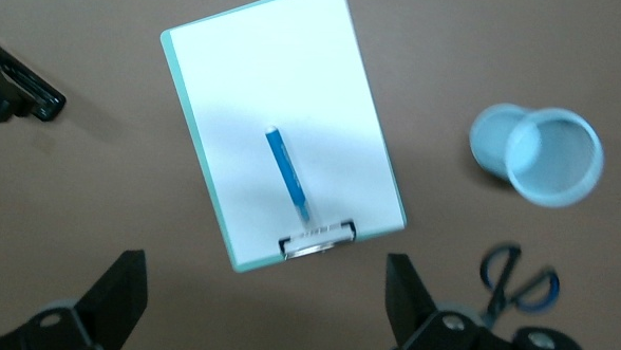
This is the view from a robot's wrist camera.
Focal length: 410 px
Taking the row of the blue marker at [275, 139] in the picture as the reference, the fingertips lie below it.
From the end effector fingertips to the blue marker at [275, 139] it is 12.6 inches.
